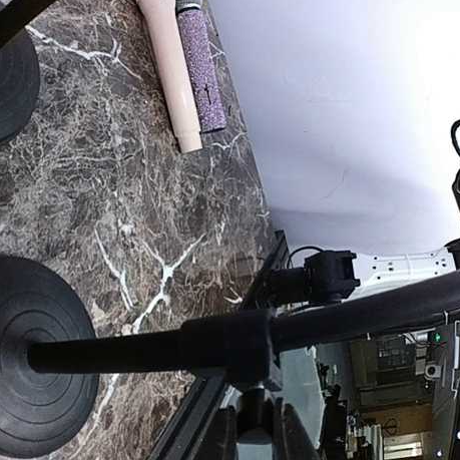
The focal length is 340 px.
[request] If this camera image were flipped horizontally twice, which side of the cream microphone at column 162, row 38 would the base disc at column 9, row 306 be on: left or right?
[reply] left
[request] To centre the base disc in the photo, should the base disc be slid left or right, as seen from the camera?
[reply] right
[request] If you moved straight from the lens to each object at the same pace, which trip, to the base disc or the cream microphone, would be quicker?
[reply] the base disc
